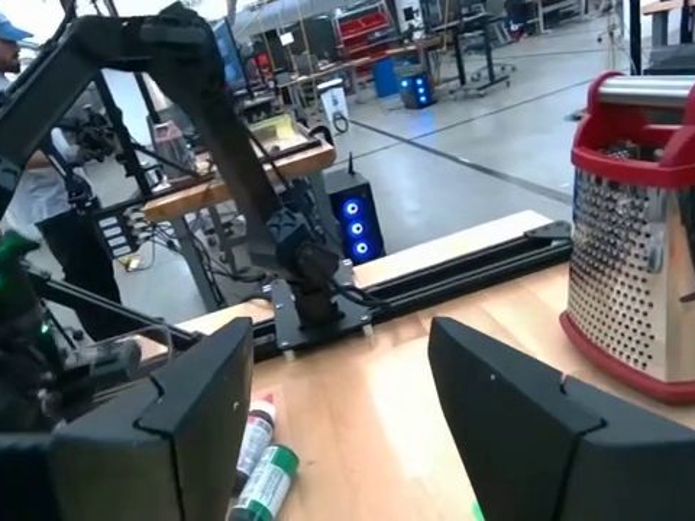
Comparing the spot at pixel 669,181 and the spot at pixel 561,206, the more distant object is the spot at pixel 561,206.
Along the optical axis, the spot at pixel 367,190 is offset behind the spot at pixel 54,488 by 242.5 cm.
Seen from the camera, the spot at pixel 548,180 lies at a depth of 303.3 cm.
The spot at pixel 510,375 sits 7.7 cm from the camera.
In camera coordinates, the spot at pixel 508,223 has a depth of 78.8 cm.
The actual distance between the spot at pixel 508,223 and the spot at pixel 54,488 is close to 80.9 cm.
